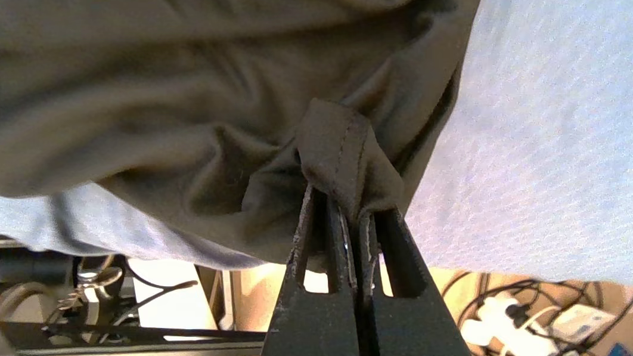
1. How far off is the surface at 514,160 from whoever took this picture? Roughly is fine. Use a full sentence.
The surface at 514,160 lies at roughly 8 inches from the camera.
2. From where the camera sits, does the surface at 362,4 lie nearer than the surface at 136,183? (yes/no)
yes
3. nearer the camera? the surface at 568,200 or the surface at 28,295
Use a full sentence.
Of the surface at 568,200 and the surface at 28,295, the camera is closer to the surface at 568,200.
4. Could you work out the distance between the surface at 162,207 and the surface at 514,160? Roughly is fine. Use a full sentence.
Taking depth into account, the surface at 162,207 and the surface at 514,160 are 7 inches apart.
